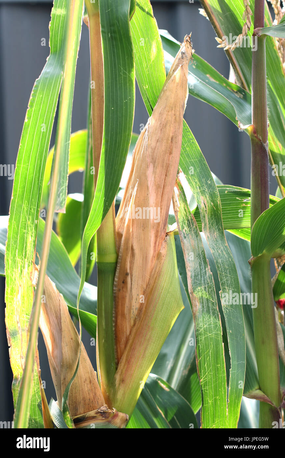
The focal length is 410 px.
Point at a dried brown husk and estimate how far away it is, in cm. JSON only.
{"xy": [148, 196], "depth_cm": 30.4}
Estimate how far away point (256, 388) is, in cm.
35.3
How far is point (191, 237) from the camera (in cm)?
33.0
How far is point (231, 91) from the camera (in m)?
0.412
